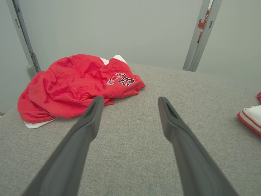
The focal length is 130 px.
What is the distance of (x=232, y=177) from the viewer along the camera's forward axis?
0.177 meters

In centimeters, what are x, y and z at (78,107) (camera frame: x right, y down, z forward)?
(-9.3, 1.6, 23.4)

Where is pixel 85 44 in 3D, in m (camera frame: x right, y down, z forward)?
(-0.257, -0.307, 0.740)

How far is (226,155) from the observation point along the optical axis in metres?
0.199

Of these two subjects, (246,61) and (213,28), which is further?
(246,61)

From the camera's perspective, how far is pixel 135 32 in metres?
0.670

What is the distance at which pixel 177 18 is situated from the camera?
0.607 meters

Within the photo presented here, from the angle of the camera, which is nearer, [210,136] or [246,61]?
[210,136]

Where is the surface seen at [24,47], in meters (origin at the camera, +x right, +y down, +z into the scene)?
(-0.510, -0.241, 0.598)

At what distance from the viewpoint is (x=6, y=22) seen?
49.3 centimetres

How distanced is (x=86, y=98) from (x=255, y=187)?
0.282 m

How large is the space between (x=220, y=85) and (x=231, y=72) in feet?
1.537

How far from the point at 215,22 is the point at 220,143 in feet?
2.022

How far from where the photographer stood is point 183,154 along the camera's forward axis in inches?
2.69

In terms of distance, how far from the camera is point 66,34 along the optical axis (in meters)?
0.722

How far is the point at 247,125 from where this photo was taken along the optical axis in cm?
23.4

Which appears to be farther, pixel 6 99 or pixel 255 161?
pixel 6 99

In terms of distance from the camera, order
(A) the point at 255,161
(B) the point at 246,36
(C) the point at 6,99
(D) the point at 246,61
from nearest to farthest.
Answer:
(A) the point at 255,161 → (C) the point at 6,99 → (B) the point at 246,36 → (D) the point at 246,61

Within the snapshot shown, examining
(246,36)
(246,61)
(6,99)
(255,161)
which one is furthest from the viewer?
(246,61)

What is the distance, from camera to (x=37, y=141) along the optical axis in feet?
0.660

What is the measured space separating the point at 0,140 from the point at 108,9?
0.665 metres

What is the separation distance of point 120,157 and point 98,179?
0.038 m

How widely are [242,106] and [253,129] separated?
70 mm
